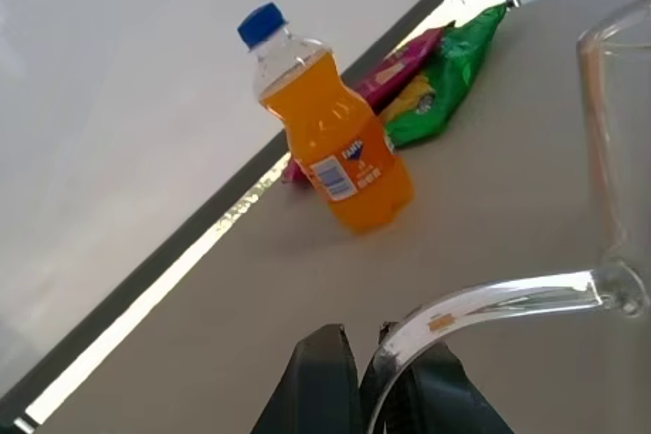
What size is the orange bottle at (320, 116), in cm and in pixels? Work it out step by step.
Real size ≈ 15.5 cm
Opposite edges: (250, 16), (392, 218)
Size in pixels = sqrt((392 - 250)^2 + (218 - 16)^2) = 247 px
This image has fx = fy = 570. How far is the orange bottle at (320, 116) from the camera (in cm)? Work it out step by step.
Depth = focal length * real size / size in pixels = 570 * 15.5 / 247 = 35.8 cm
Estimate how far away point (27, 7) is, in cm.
60.7
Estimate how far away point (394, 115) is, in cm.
47.4
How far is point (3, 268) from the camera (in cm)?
62.1
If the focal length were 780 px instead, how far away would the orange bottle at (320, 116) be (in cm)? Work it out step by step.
Depth = focal length * real size / size in pixels = 780 * 15.5 / 247 = 48.9 cm
